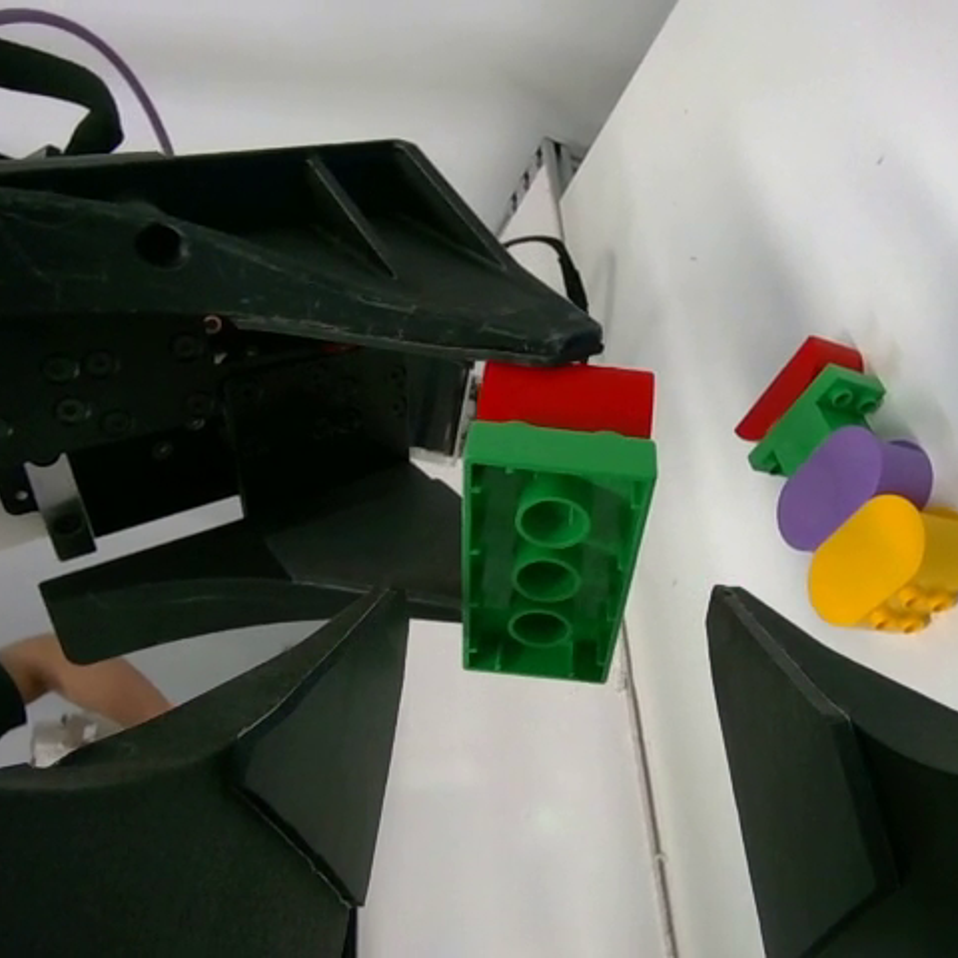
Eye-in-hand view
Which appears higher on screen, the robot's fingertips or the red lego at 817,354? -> the red lego at 817,354
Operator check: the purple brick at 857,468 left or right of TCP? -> right
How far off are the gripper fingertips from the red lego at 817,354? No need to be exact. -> 10 inches
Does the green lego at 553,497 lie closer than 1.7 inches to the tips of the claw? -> yes
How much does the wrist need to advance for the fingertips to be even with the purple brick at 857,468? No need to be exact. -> 5 inches
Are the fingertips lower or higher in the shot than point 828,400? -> lower
